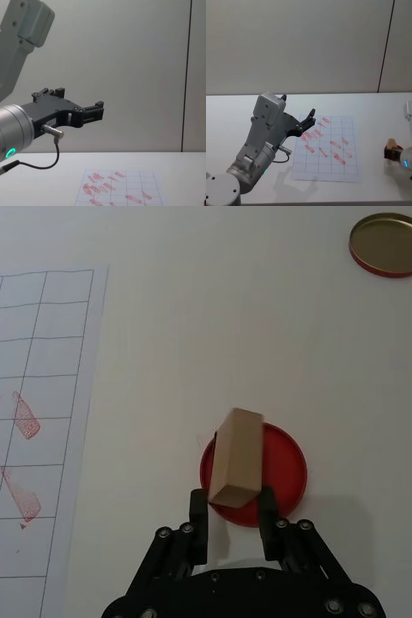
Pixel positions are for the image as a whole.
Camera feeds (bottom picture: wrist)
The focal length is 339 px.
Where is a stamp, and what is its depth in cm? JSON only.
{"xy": [235, 458], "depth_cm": 16.6}
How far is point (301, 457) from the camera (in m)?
0.197
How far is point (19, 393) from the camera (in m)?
0.237
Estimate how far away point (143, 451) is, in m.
0.217
